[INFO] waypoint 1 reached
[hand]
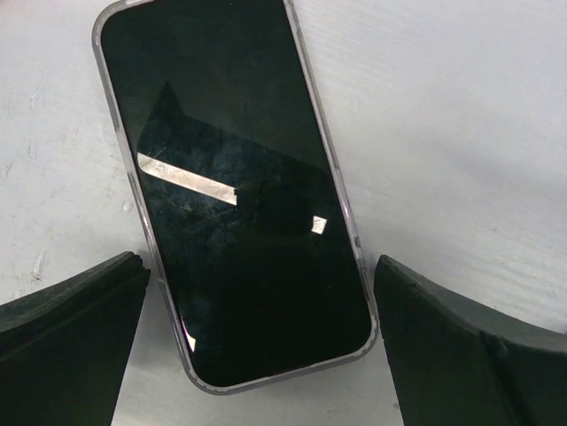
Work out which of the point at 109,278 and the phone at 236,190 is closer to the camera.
point at 109,278
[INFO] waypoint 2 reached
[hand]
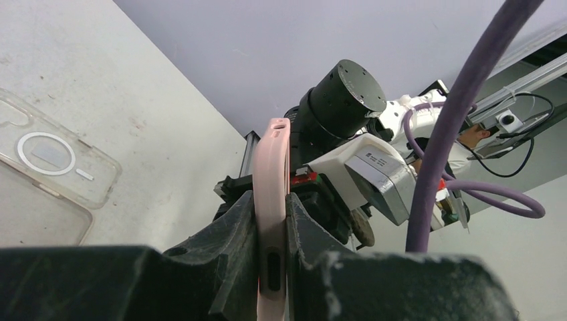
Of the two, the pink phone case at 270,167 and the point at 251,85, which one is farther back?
point at 251,85
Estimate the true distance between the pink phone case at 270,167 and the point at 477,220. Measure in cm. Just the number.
282.4
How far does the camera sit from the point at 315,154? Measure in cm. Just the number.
27.1
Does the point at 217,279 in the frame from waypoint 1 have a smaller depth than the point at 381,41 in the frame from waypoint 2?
yep
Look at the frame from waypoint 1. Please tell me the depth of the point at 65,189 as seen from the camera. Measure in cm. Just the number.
15.1
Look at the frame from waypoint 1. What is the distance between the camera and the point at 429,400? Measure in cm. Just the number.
9.5
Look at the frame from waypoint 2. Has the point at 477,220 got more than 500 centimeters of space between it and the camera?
nope
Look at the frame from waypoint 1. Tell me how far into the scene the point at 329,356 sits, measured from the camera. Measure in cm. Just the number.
15.1
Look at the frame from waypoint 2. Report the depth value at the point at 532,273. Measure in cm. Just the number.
197.5
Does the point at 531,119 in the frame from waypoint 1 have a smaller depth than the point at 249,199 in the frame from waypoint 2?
nope
